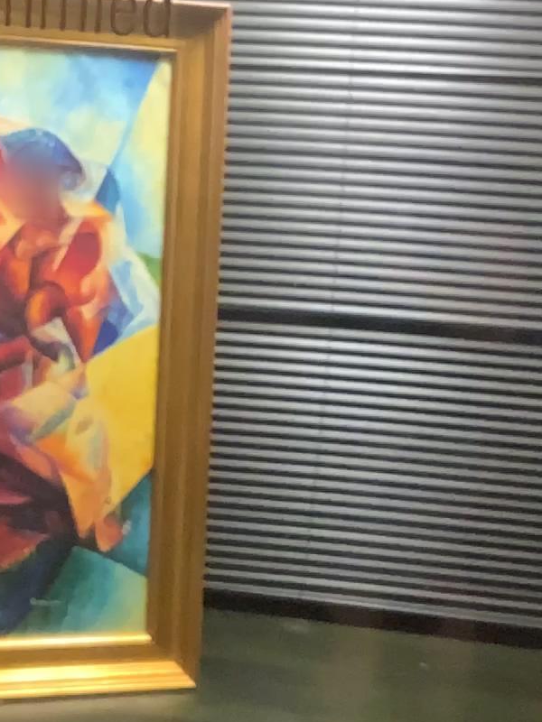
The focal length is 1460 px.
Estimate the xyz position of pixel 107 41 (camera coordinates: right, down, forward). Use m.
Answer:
(-0.15, -0.29, 1.31)

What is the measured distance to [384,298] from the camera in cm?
137

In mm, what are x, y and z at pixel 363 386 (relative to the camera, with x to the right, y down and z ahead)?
(115, 31, 1820)

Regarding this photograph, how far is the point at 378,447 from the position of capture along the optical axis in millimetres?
1832

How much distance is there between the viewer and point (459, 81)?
4.31 feet

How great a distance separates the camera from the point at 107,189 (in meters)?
1.80

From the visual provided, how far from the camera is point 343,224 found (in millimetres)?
1326

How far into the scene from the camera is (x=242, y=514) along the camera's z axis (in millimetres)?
1835

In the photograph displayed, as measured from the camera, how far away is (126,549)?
1738mm

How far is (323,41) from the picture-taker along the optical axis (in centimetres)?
131

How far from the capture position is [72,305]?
1.64 m
